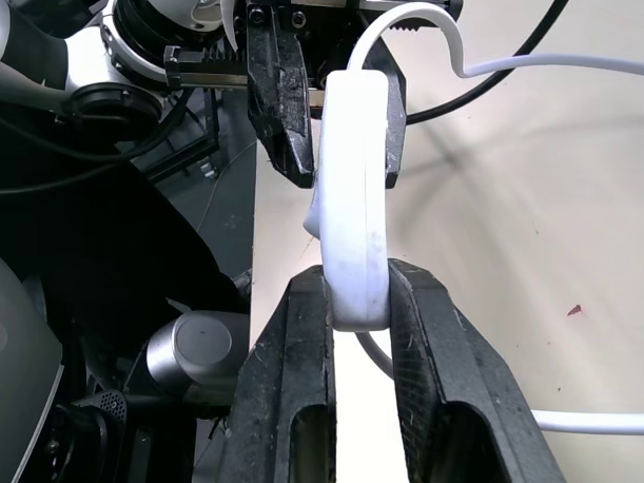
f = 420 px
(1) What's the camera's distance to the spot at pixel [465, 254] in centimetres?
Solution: 22.5 centimeters.
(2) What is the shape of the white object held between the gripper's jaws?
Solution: It is a long, narrow block with rounded edges.
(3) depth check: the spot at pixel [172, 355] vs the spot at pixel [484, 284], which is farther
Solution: The spot at pixel [172, 355].
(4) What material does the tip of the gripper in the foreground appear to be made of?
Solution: Black plastic or coated metal
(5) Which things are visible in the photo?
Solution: Robot grippers, a white elongated device, cables, a pale tabletop and robotic equipment
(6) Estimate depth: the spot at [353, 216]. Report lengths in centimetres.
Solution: 8.6 centimeters.
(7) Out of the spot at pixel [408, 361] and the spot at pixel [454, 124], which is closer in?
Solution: The spot at pixel [408, 361].
